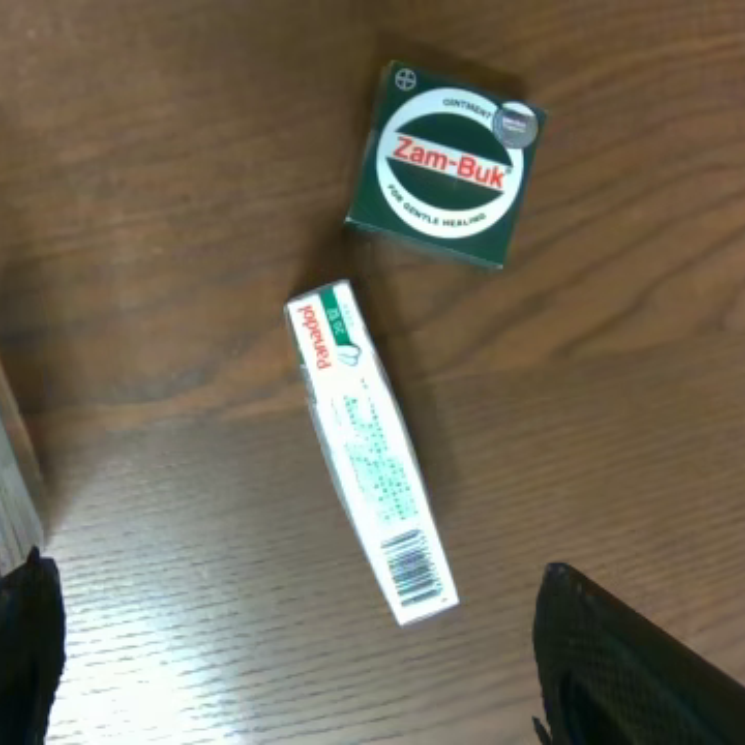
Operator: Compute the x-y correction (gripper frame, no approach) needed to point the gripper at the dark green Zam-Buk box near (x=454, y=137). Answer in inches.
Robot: right 2.2, up 1.8
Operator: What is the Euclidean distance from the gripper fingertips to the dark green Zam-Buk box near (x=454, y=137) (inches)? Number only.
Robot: 8.1
